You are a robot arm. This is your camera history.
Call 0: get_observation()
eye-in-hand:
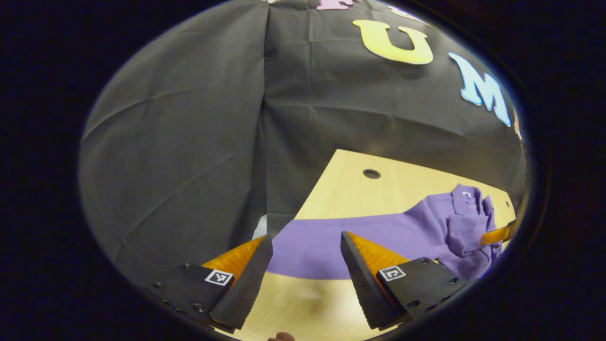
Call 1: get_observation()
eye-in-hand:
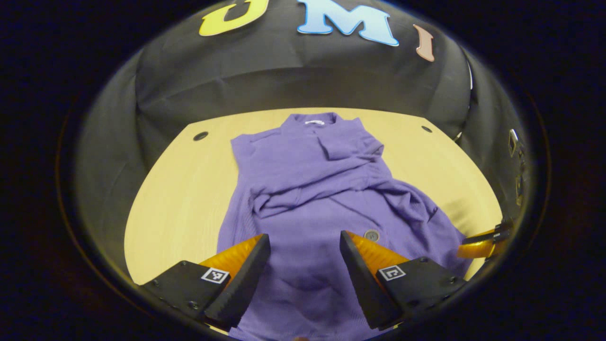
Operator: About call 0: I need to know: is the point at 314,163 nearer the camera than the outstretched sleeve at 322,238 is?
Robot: no
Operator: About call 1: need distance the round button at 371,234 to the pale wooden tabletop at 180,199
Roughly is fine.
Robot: ~0.35 metres
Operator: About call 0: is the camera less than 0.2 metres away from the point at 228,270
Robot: yes
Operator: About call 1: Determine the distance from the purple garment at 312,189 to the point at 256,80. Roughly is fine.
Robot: ~0.51 metres
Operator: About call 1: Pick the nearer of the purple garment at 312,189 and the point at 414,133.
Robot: the purple garment at 312,189
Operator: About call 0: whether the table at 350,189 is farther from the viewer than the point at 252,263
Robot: yes
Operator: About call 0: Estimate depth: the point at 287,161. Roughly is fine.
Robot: ~0.83 metres
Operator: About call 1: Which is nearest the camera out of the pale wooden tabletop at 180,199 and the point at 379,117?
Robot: the pale wooden tabletop at 180,199
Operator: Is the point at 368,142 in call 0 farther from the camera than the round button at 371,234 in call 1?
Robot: yes
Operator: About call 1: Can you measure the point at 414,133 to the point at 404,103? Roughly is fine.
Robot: ~0.23 metres
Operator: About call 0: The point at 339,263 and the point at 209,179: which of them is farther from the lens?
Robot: the point at 209,179
